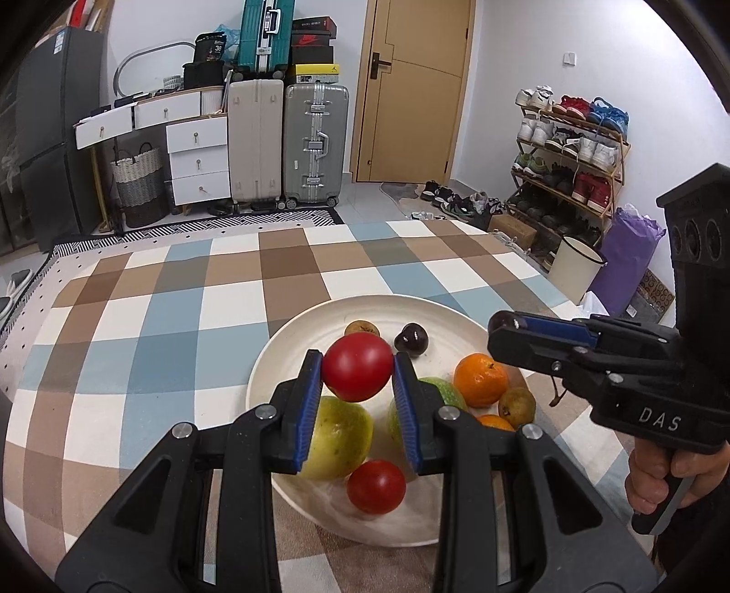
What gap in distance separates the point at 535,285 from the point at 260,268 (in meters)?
0.426

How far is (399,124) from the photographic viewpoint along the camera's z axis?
2136 mm

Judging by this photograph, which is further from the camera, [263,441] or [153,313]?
[153,313]

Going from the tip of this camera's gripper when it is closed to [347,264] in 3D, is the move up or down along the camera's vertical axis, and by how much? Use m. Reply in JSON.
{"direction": "up", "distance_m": 0.065}

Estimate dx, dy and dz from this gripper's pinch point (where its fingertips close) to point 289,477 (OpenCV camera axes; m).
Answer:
(-0.044, 0.091, 0.018)

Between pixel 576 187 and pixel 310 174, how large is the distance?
5.444 feet

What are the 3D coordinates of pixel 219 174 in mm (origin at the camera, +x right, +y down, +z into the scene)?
(-868, -701, 1514)

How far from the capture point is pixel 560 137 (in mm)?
1194

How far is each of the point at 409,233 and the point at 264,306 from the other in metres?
0.292

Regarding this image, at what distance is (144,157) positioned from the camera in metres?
1.266

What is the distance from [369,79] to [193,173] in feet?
5.047

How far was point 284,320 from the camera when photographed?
0.940ft

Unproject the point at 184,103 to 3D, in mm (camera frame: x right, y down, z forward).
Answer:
(-1014, -1072, 1145)

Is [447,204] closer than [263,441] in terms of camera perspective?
No

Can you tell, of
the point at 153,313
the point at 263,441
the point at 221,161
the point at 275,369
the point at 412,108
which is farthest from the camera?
the point at 412,108

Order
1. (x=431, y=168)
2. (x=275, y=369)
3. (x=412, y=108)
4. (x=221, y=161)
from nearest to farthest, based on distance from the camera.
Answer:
(x=275, y=369), (x=221, y=161), (x=412, y=108), (x=431, y=168)

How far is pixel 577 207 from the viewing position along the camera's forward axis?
4.485 feet

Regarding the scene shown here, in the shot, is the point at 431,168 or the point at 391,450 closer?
the point at 391,450

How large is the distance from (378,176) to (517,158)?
125.5 cm

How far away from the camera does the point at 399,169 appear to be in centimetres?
241.1

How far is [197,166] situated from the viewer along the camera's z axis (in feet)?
4.702

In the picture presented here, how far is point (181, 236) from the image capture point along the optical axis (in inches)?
56.68

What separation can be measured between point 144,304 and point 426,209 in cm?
213.2

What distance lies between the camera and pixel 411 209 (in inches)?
82.70

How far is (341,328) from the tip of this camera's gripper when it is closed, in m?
0.141

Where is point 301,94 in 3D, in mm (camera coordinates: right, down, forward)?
(-321, -1101, 1313)

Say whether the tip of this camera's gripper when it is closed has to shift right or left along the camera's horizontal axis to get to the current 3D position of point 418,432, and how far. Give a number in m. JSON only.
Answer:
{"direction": "right", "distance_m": 0.018}
